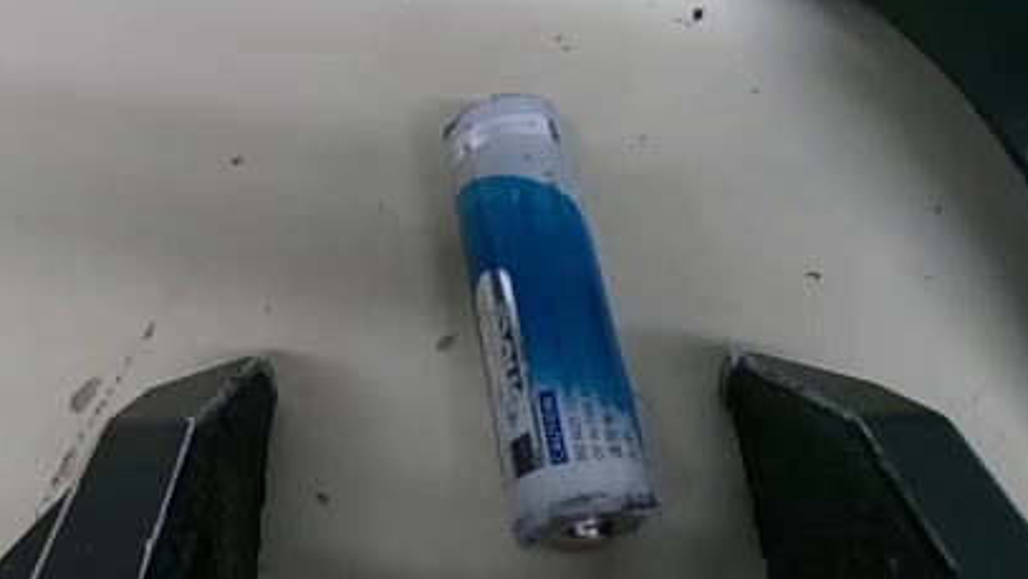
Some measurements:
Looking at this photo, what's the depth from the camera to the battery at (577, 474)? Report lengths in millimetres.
88 mm
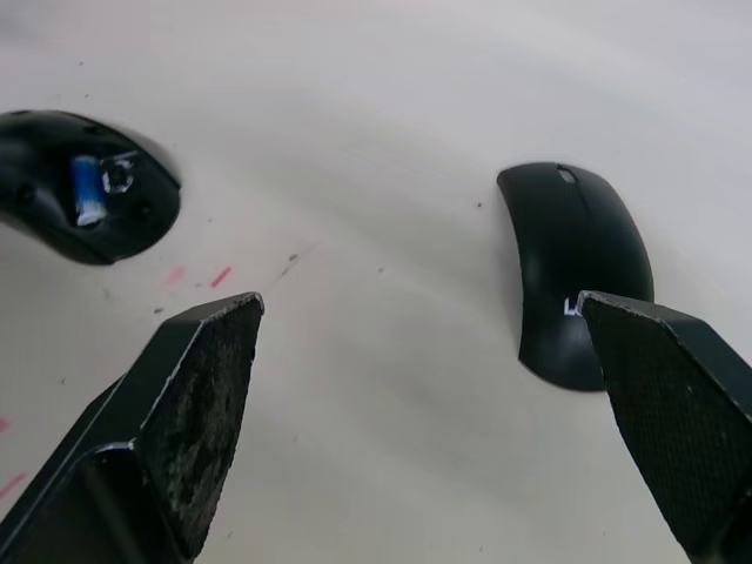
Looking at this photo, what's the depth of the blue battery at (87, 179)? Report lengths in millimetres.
196 mm
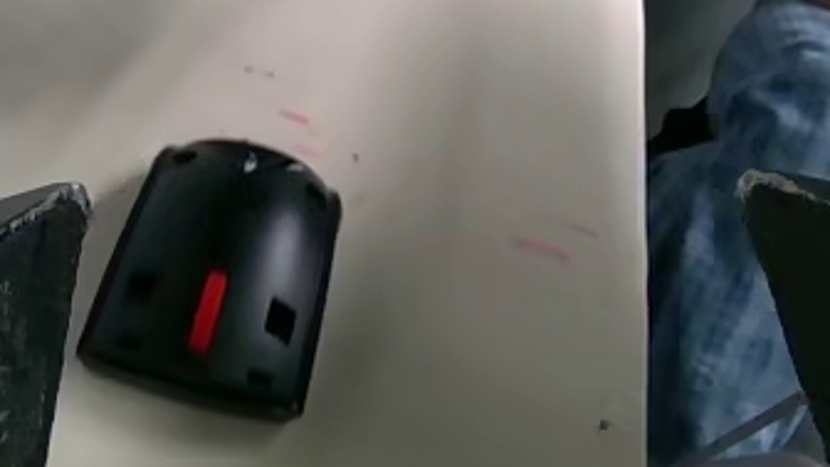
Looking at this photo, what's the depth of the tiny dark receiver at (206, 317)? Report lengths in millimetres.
245 mm
